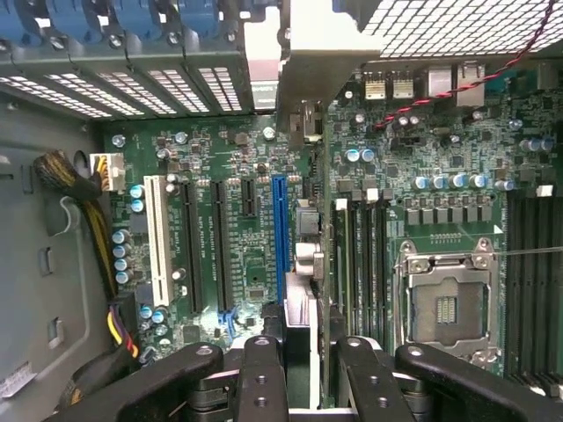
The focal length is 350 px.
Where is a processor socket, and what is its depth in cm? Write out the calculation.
Location: (449, 303)
Endpoints: (406, 301), (497, 301)
Span in pixels = 497 - 406 = 91 px
True span ≈ 6.7 cm
Depth = focal length * true span / span in pixels = 350 * 6.7 / 91 = 25.8 cm
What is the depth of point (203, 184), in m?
0.23
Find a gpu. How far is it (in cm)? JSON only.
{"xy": [303, 255], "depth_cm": 13.0}
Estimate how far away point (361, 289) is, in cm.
24.1
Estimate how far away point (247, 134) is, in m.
0.23
